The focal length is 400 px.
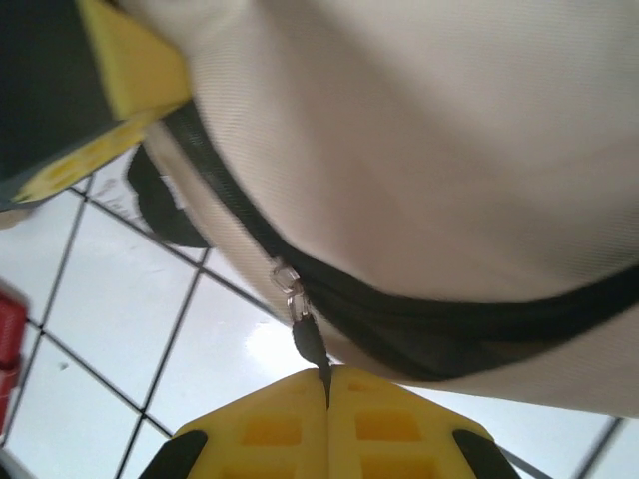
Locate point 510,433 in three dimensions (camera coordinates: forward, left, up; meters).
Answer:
(0.166, -0.081, -0.081)

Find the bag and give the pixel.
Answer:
(419, 150)

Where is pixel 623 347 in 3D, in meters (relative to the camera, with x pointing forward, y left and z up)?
(0.098, -0.076, -0.026)

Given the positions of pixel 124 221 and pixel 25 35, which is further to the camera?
pixel 124 221

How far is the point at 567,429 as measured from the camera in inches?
6.23

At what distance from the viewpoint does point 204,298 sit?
0.220 metres

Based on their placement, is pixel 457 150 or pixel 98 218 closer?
pixel 457 150

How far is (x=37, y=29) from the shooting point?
0.100 metres

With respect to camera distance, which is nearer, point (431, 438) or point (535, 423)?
point (431, 438)

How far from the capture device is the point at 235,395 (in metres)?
0.214

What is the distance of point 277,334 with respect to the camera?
20.4 cm

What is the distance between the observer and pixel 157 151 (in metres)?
0.139

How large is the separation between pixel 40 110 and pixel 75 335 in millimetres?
203

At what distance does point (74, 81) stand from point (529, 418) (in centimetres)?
20.1

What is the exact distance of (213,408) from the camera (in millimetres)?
219

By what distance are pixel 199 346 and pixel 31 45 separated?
0.537ft

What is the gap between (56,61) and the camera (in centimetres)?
10.2

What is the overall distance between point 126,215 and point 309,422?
0.214 metres
